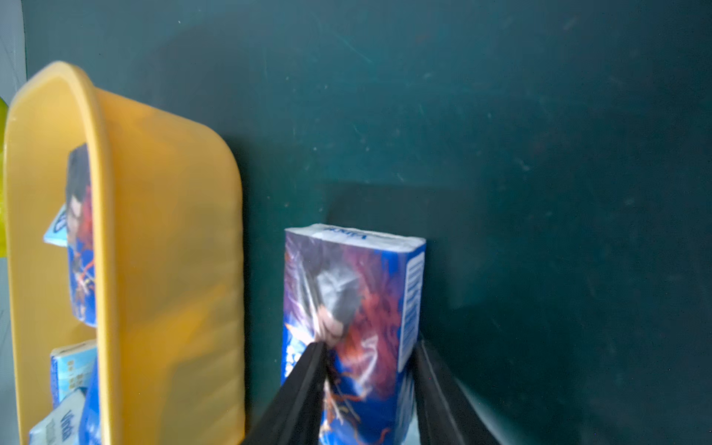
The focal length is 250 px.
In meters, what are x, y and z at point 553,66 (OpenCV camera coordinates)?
(0.063, -0.046, 0.080)

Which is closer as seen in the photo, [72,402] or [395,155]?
[395,155]

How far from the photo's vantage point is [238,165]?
151 millimetres

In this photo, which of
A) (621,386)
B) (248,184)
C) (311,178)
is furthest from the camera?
(248,184)

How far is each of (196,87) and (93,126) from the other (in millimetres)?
108

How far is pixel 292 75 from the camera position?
0.13 m

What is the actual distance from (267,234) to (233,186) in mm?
30

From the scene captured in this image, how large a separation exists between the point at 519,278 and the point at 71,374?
0.849ft

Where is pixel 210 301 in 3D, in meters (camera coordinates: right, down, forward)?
(-0.071, 0.036, 0.120)

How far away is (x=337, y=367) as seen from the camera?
0.277 feet

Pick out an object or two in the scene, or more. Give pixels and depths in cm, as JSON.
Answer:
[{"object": "box", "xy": [165, 231], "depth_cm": 10.0}]

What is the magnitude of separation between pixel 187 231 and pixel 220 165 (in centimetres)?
3.5

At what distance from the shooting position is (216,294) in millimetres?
122

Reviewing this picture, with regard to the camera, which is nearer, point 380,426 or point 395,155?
point 380,426

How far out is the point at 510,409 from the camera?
0.09 metres

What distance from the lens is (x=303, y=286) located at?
0.296ft

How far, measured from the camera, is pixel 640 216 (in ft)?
0.23

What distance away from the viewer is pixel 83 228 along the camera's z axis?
4.25 inches
